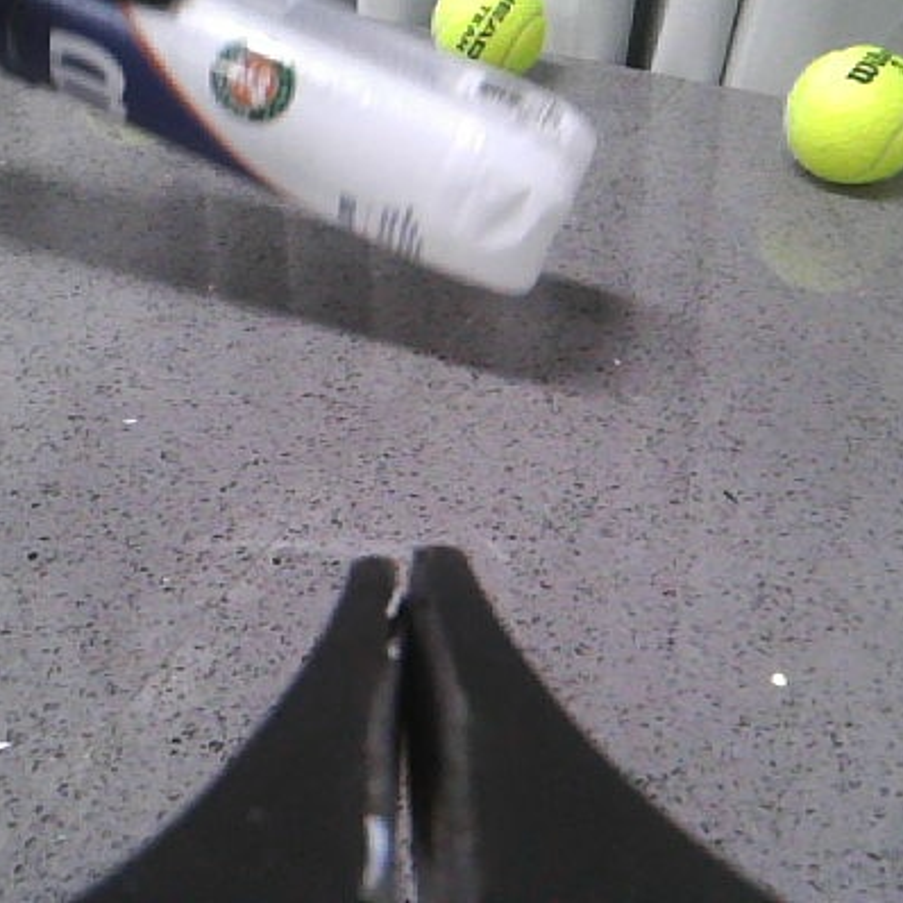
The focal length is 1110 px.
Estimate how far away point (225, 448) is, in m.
0.394
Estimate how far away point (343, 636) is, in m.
0.094
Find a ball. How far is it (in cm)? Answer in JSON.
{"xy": [858, 107], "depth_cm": 53.6}
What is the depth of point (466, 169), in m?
0.367
